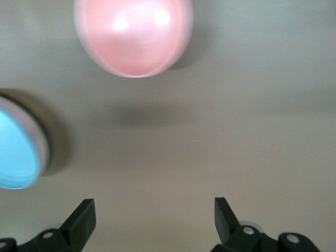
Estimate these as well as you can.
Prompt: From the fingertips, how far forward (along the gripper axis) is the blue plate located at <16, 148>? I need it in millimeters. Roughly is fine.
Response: about 230 millimetres

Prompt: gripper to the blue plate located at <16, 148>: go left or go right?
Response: left

